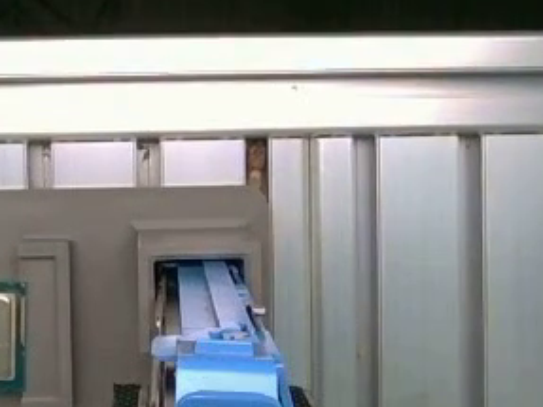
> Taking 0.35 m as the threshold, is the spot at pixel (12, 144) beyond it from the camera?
no
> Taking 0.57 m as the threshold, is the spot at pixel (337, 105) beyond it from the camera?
no
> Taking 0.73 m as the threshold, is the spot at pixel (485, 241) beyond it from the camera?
no
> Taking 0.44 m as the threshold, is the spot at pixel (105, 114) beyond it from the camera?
no
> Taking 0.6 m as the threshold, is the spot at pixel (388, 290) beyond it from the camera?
no
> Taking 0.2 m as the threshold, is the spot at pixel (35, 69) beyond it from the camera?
yes
